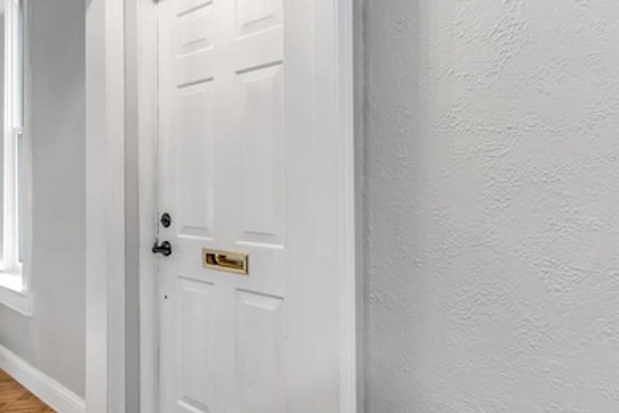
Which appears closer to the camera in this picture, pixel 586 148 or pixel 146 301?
pixel 586 148

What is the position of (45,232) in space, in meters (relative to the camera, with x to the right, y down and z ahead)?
(-1.48, 0.14, 2.35)

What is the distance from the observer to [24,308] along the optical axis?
8.27ft

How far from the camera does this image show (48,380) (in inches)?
94.8

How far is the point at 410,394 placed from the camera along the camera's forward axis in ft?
3.61

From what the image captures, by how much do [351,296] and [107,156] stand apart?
1217 mm

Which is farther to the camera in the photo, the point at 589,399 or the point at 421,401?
the point at 421,401

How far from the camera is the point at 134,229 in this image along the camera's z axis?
5.98 feet

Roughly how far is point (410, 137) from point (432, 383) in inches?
24.2

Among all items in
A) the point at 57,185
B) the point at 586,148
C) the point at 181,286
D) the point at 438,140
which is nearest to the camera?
the point at 586,148

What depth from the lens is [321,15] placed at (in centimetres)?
111

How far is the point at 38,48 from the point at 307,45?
1.98 meters

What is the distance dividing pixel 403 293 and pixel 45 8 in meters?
2.45

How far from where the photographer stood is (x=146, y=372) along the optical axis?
74.1 inches

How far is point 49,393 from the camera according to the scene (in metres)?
2.39

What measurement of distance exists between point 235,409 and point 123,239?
824mm

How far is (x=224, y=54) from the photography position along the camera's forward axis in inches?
63.0

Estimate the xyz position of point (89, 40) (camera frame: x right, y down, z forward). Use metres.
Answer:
(-0.95, -0.72, 1.77)

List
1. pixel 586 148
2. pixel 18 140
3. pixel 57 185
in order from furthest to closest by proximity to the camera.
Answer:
pixel 18 140, pixel 57 185, pixel 586 148

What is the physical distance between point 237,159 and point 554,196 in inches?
42.2

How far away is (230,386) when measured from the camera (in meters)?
1.67

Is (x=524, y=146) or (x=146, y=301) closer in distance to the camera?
(x=524, y=146)

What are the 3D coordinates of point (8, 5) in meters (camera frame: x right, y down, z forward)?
(-2.18, -1.46, 2.95)
